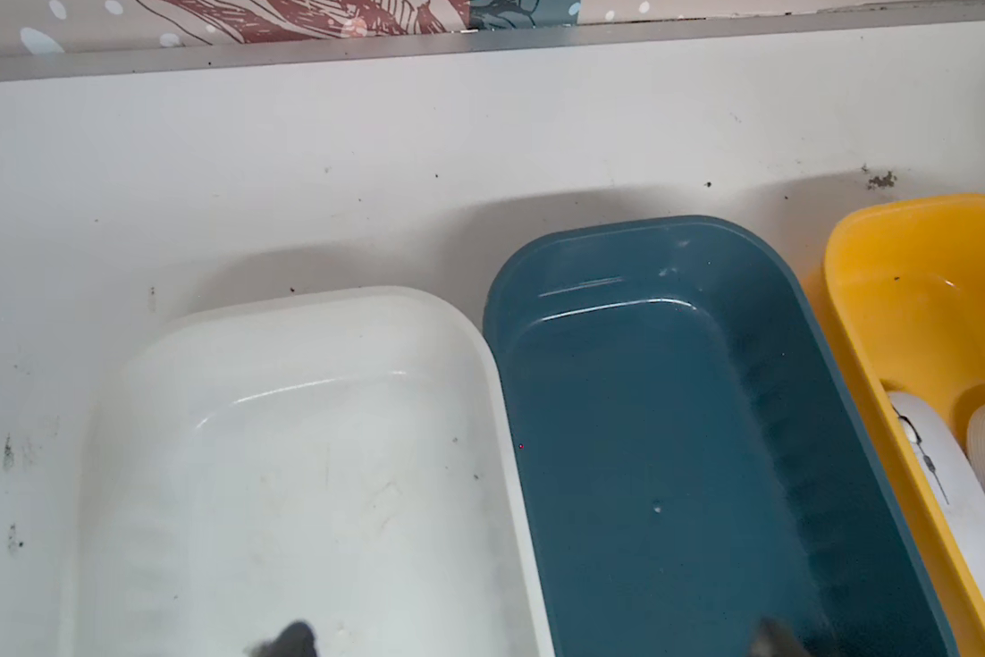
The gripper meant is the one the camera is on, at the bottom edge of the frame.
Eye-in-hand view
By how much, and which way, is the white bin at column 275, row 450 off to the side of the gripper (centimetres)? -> left 12.1
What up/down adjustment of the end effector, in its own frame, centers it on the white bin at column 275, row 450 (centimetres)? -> down 10.2
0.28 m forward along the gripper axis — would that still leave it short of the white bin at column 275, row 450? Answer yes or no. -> No
